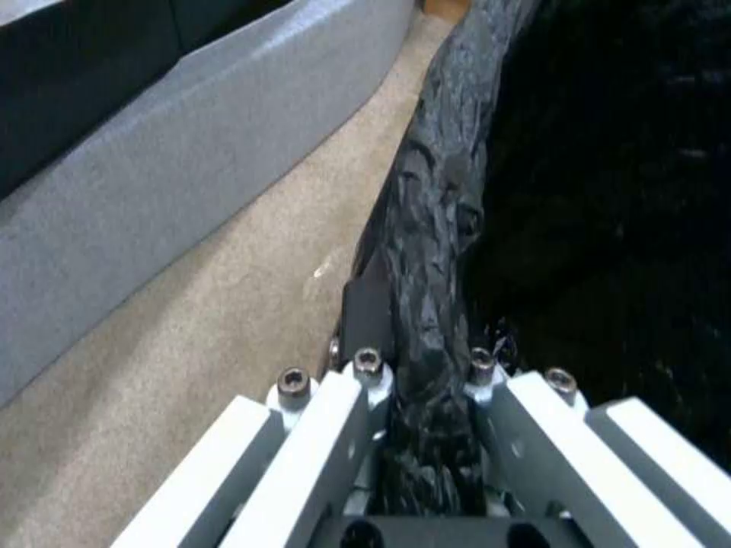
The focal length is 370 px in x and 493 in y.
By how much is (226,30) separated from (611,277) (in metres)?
0.459

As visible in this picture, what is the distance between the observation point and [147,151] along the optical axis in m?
0.412

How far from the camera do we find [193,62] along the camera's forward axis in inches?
17.05

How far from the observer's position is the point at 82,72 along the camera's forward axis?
327mm

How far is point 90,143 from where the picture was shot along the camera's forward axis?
0.360 metres

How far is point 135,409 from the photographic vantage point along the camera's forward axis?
42.4 cm

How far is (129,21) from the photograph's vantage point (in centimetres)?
34.7

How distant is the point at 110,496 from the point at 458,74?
451mm

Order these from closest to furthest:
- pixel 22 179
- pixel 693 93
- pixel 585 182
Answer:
1. pixel 693 93
2. pixel 585 182
3. pixel 22 179

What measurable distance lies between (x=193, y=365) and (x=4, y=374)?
18.3 centimetres

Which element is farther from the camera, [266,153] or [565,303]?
[266,153]

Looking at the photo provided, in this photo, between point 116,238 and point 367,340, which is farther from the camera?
point 116,238

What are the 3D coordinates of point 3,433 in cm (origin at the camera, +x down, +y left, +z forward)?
(13.1, 39.3, 39.6)

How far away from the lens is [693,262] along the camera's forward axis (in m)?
0.190

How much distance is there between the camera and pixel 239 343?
0.476m

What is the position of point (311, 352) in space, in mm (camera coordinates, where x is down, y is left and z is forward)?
(77, 72, 481)

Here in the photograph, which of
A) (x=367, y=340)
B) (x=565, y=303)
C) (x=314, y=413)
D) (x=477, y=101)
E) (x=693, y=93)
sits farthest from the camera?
(x=565, y=303)

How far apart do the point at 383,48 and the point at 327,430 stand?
2.406ft

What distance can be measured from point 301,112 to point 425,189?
1.691ft

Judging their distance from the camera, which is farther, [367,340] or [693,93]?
[693,93]

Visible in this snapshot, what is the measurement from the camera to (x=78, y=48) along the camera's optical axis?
0.316m

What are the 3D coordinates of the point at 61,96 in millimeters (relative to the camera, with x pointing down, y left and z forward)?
(-115, 267, 320)

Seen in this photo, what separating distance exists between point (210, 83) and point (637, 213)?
43.5cm
